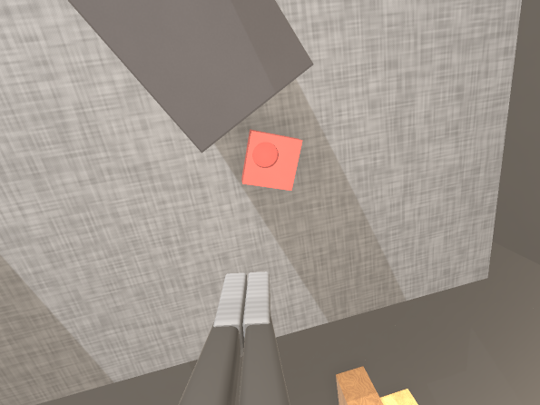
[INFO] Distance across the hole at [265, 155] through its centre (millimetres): 33 millimetres
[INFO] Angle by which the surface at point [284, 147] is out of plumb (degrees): 90 degrees
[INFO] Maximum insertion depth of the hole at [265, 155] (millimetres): 8 millimetres
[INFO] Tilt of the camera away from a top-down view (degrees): 21 degrees
